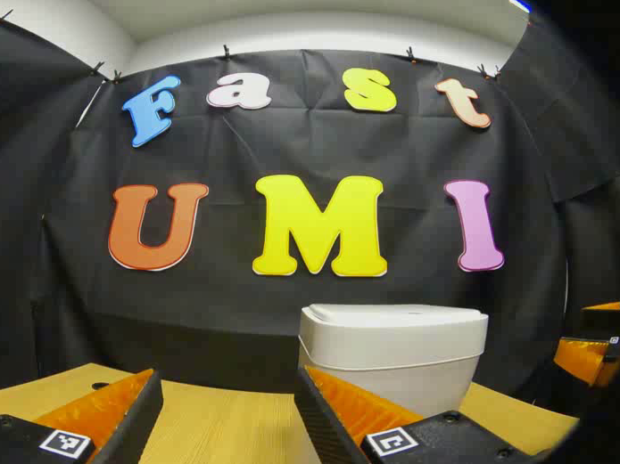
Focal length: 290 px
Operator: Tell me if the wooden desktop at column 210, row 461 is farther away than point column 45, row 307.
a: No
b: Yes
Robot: a
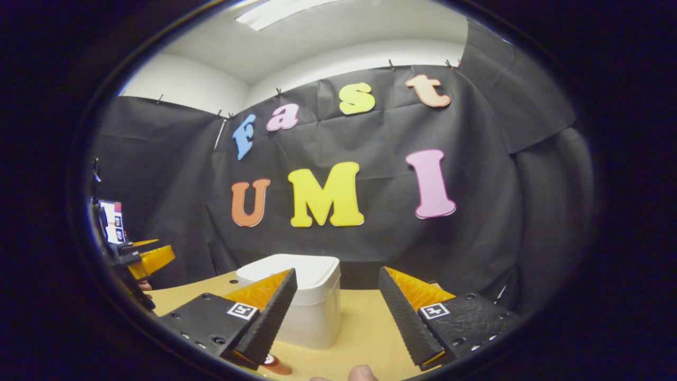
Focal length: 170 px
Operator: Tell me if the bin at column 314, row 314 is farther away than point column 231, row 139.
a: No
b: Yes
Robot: a
